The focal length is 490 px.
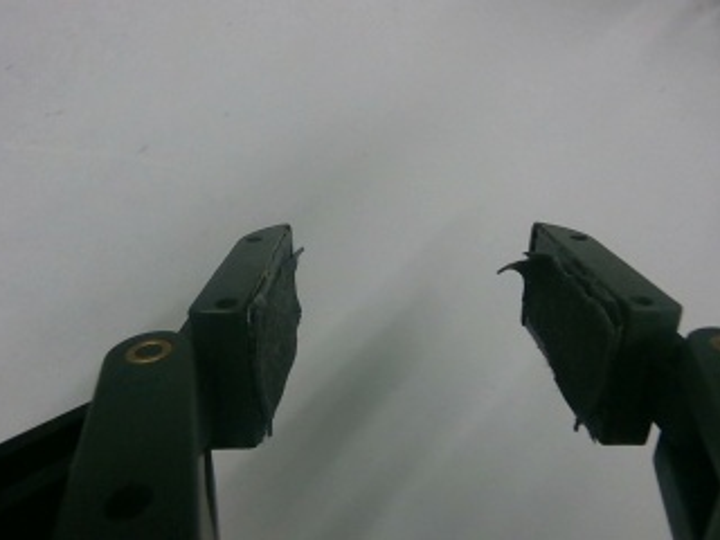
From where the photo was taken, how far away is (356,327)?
0.149m

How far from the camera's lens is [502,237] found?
0.164 m

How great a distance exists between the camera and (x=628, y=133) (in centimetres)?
18.3

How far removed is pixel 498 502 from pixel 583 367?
69 mm

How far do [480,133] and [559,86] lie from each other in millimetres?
42

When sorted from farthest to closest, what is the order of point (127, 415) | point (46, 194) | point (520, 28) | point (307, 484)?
1. point (520, 28)
2. point (46, 194)
3. point (307, 484)
4. point (127, 415)

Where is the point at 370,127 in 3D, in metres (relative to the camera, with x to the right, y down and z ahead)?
(0.004, -0.051, 0.175)

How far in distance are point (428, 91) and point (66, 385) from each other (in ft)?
0.500

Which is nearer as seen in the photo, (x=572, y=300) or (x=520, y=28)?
(x=572, y=300)

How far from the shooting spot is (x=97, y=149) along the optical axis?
16.3 centimetres

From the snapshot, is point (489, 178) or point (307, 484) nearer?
point (307, 484)

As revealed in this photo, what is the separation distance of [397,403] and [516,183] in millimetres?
88

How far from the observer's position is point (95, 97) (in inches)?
6.65

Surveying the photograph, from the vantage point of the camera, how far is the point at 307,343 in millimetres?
147

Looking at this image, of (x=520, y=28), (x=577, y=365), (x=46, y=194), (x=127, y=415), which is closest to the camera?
(x=127, y=415)

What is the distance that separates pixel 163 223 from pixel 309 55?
0.083 m

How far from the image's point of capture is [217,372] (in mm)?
78

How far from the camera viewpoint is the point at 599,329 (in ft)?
0.259

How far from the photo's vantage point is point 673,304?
7.3cm

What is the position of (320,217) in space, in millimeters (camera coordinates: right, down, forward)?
(-13, -17, 161)

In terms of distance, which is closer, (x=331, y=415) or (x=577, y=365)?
(x=577, y=365)

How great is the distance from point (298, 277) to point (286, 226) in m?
0.044

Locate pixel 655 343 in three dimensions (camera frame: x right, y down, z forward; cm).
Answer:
(4.6, 1.1, 7.4)
